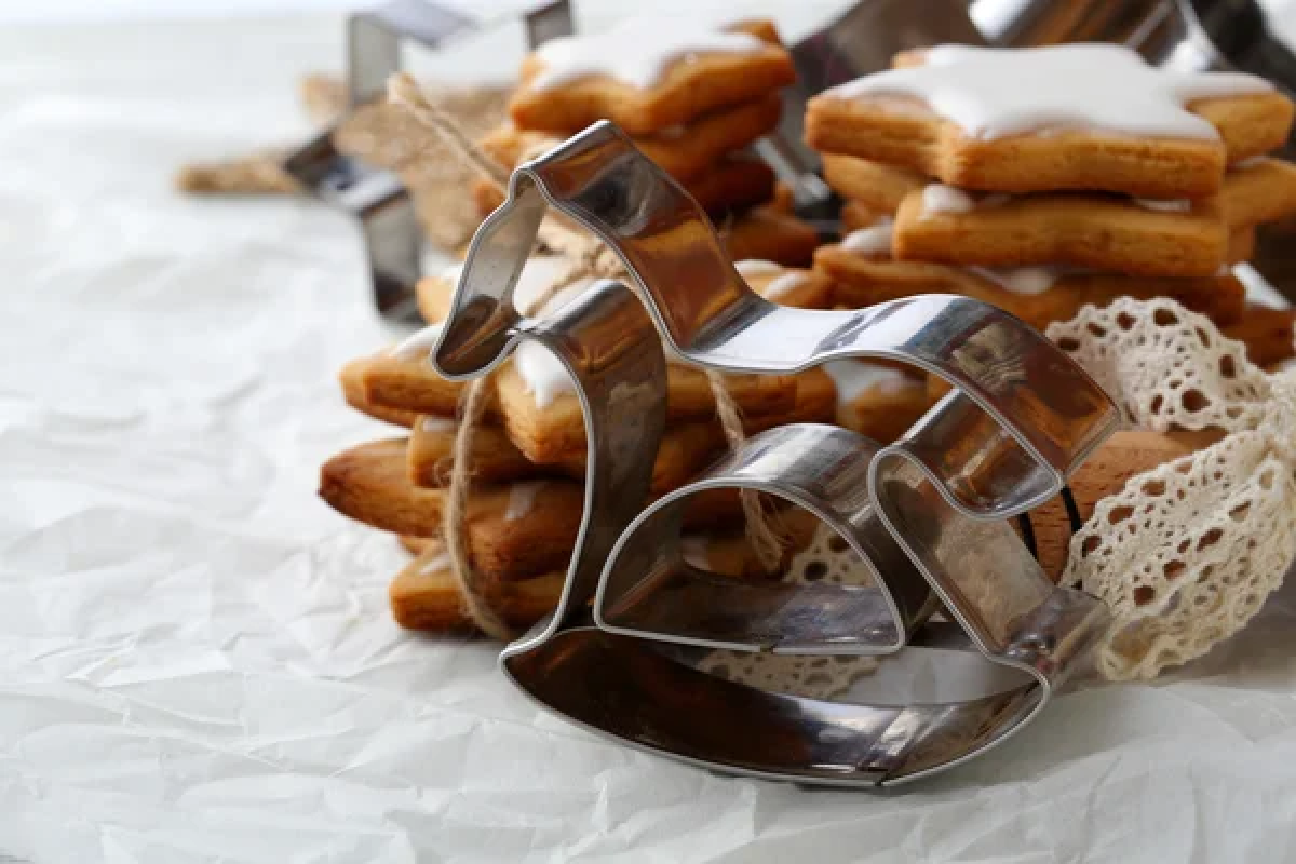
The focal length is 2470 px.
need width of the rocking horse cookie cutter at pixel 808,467 0.067 m.
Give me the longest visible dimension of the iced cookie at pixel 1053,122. 0.065 m.
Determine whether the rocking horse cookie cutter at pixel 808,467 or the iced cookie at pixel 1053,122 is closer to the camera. The rocking horse cookie cutter.
